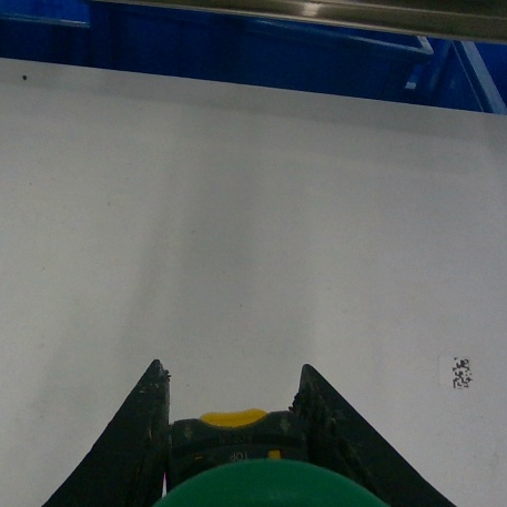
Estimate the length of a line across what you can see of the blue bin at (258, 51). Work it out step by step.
True size: about 46.0 cm
Opposite edges: (93, 33), (412, 69)
Size in pixels = sqrt((412 - 93)^2 + (69 - 33)^2) = 321 px
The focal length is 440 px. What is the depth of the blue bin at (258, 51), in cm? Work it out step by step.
Distance = focal length * true size / size in pixels = 440 * 46.0 / 321 = 63.1 cm
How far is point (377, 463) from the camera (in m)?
0.068
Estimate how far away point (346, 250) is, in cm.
29.0
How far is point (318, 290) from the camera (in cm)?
27.3
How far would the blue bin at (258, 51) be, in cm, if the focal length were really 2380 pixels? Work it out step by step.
Distance = focal length * true size / size in pixels = 2380 * 46.0 / 321 = 341.1 cm
